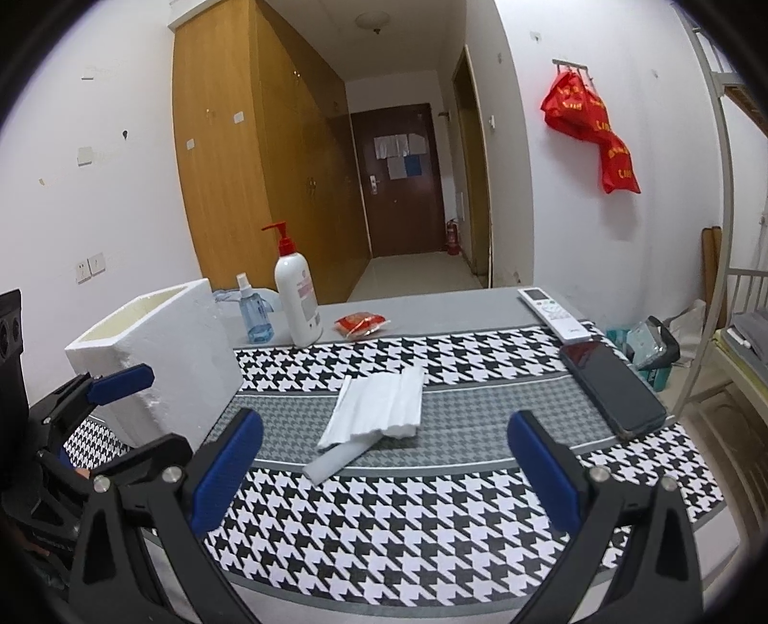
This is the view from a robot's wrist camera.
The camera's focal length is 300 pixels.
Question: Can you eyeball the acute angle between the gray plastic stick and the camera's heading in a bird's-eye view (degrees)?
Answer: 53

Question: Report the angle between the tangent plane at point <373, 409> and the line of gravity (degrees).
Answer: 82

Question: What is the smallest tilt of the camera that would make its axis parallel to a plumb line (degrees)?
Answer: 66

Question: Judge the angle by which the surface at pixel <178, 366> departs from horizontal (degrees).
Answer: 89

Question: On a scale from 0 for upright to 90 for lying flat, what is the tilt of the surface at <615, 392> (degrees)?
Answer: 90

